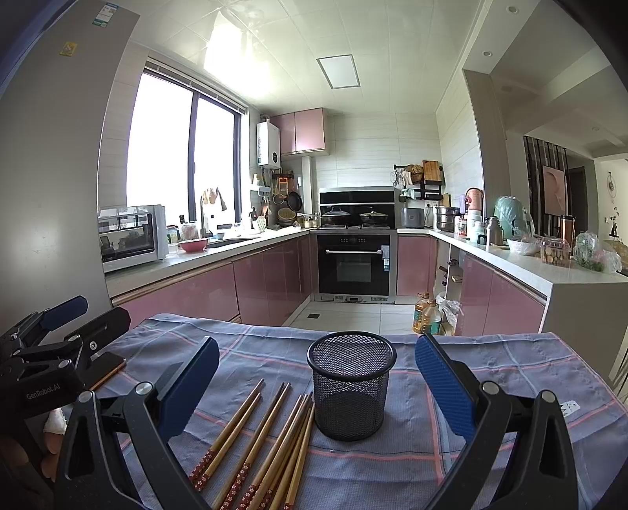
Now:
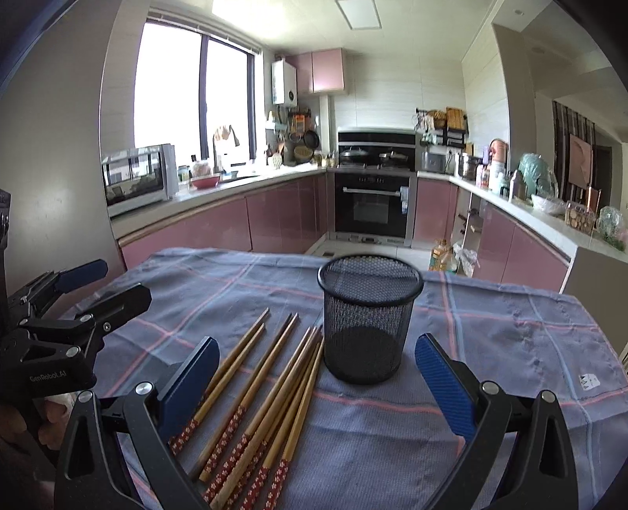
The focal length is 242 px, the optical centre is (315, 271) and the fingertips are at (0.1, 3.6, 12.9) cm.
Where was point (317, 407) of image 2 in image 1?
[312, 461]
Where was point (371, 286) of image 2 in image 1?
[351, 360]
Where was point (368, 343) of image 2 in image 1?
[353, 406]
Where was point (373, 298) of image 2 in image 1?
[354, 372]
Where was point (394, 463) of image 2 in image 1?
[382, 501]
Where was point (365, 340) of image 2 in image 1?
[350, 404]
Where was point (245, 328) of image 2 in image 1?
[242, 397]
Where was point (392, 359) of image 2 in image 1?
[375, 418]
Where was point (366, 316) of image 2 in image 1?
[349, 386]
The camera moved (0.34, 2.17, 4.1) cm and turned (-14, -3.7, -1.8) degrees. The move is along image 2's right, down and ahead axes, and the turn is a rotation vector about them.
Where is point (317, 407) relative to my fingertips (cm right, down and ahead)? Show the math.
Same point in image 1: (312, 461)
Lens distortion: too large to triangulate
Depth by eye ≈ 18.5 cm
Right of the camera ≈ 0.2 cm
Down from the camera ≈ 11.7 cm
Offset = (right, down, depth) - fingertips = (0.2, 11.7, 18.5) - (0.1, 3.6, 12.9) = (0.1, 8.1, 5.6) cm
Would closing now pinch that exact spot? no
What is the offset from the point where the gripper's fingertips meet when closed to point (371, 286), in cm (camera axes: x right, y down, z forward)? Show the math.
Same point in image 1: (351, 360)
Lens distortion: too large to triangulate
Depth by eye ≈ 21.6 cm
Right of the camera = (x - centre x) * depth / focal length = (371 - 315) * 21.6 / 242 = 5.0 cm
Down from the camera = (y - centre y) * depth / focal length = (286 - 271) * 21.6 / 242 = 1.3 cm
Offset = (right, down, depth) - fingertips = (5.0, 1.3, 21.6) - (0.1, 3.6, 12.9) = (4.9, -2.3, 8.7) cm
Would closing now pinch that exact spot? no
